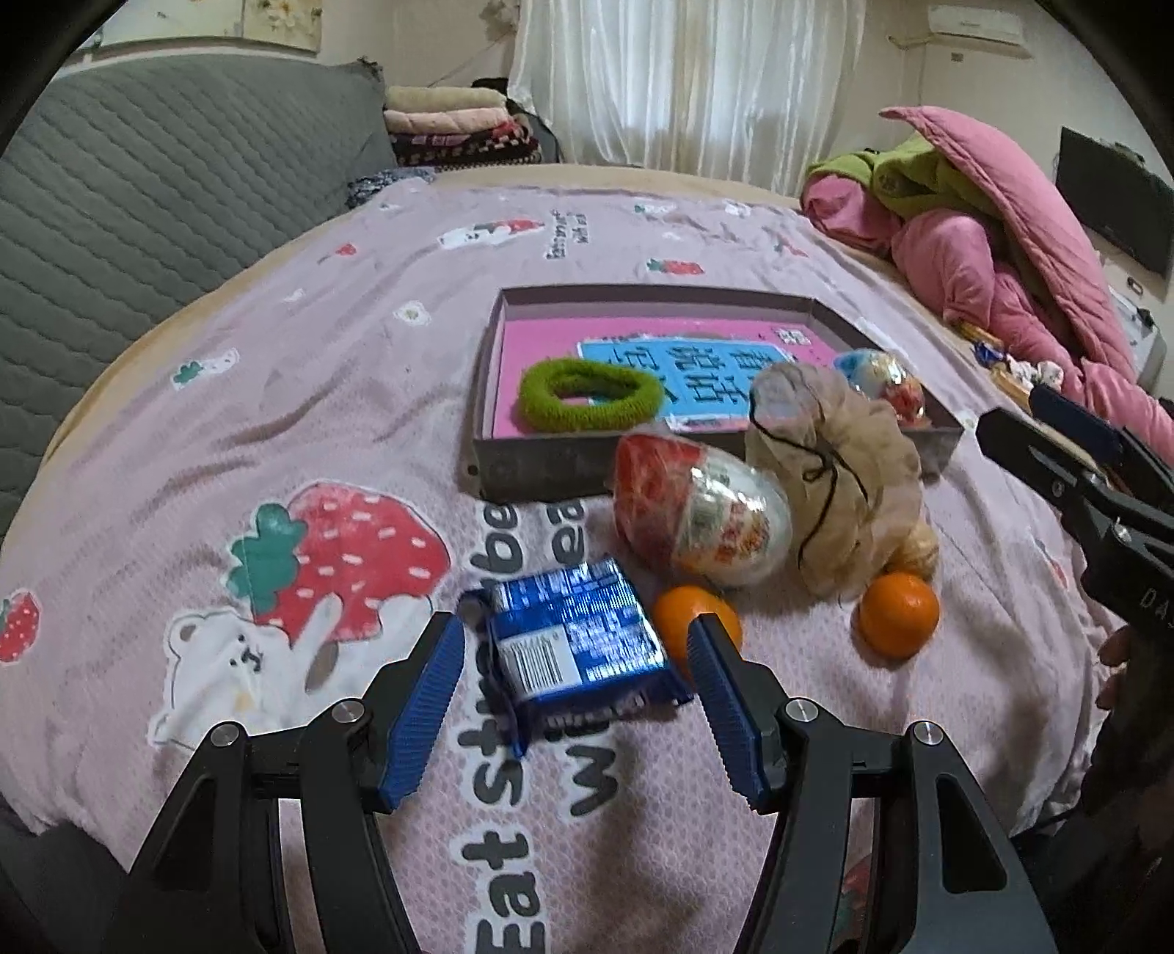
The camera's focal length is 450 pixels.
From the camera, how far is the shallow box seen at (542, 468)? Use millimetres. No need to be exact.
206 mm

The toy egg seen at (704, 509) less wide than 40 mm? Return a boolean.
False

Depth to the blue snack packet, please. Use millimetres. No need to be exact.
145 mm

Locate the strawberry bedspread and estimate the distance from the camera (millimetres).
(220, 454), 227 mm

